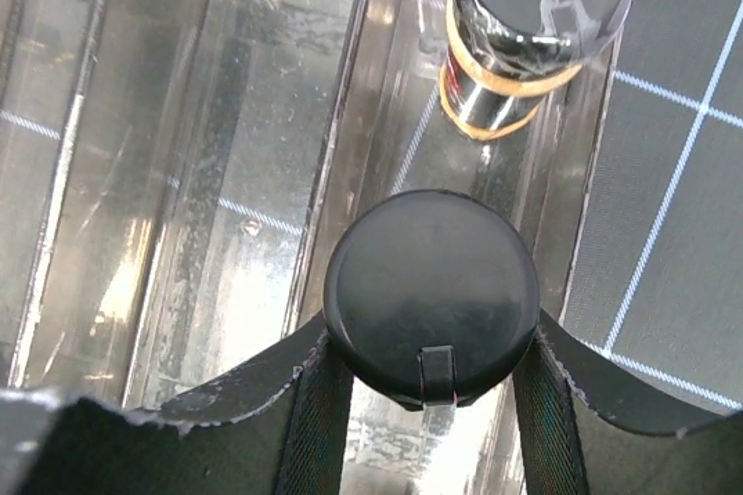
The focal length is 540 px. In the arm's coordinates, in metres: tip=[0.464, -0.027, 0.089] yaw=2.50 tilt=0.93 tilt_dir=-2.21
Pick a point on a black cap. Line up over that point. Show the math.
Black cap: pixel (432, 300)
Going straight down, the gripper lands at: (434, 303)
Error right in the picture ~ 0.001 m
Error up in the picture ~ 0.004 m
Picture right, in the arm's axes = (cos(yaw), sin(yaw)) = (cos(2.50), sin(2.50)) = (-0.801, 0.598)
Picture up, in the arm's axes = (-sin(yaw), cos(yaw)) = (-0.598, -0.801)
Move = error right * picture right + error up * picture up = 0.001 * (-0.801, 0.598) + 0.004 * (-0.598, -0.801) = (-0.003, -0.003) m
Target = tip + move = (0.464, -0.027) + (-0.003, -0.003) = (0.461, -0.030) m
Distance to move = sqrt((-0.003)**2 + (-0.003)**2) = 0.004 m
Already lined up (within 0.02 m)? 0.004 < 0.02, so yes
